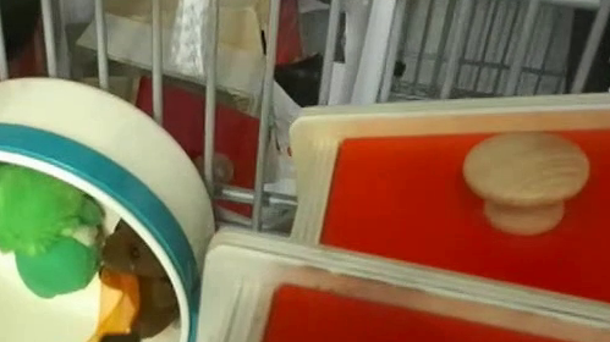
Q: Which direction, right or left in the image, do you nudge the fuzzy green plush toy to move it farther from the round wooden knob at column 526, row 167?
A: left
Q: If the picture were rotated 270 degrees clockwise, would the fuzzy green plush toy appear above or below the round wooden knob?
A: below
